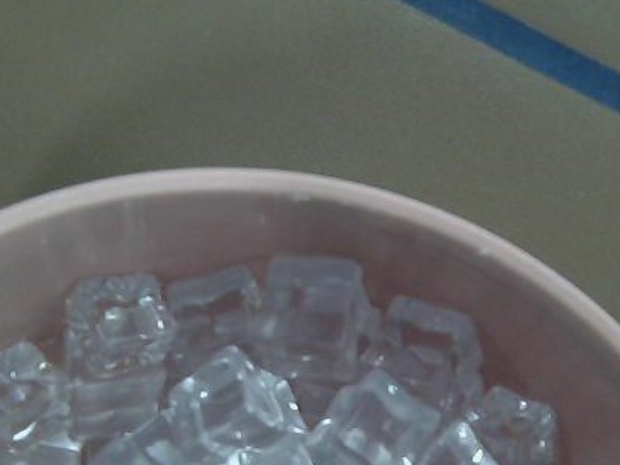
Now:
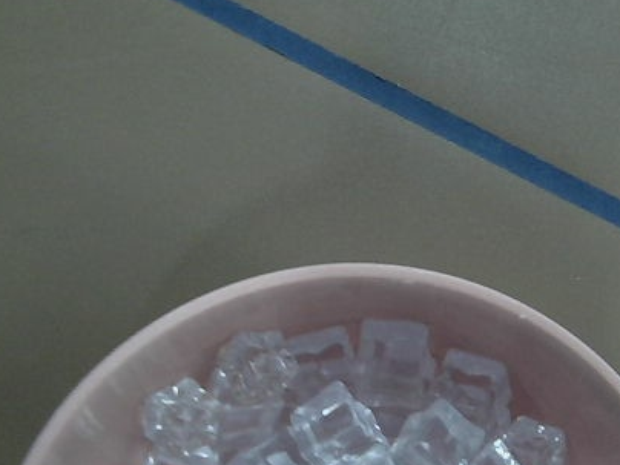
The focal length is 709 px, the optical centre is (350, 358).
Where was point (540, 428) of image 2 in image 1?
[522, 404]
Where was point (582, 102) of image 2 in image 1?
out of view
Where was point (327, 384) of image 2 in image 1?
[219, 349]
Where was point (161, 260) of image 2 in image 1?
[15, 176]
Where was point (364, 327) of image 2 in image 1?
[274, 267]
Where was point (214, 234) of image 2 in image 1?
[83, 138]
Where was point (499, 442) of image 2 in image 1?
[463, 425]
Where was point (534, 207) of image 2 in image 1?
[522, 96]
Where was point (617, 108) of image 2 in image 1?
out of view
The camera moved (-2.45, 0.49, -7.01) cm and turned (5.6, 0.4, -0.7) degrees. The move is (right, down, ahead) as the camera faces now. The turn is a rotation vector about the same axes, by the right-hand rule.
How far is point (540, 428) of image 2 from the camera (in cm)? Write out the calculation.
Same point in image 1: (522, 404)
Lens distortion: small
Corrected for the turn = (522, 404) rotated by (-5.6, -0.4, 0.7) degrees = (518, 476)
Shift in y = 476 - 428 = 48 px
Pixels from centre = 476 - 358 = 118 px
Depth = (focal length × move down - pixels from centre × move ahead) / shift = (709 × 0.49 - 118 × (-7.01)) / 48 = (347.41 - (-827.18)) / 48 = 1174.59 / 48 = 24.5 cm
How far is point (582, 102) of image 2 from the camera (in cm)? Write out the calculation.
Same point in image 1: out of view, so can't triangulate
Estimated depth ≈ 28.4 cm
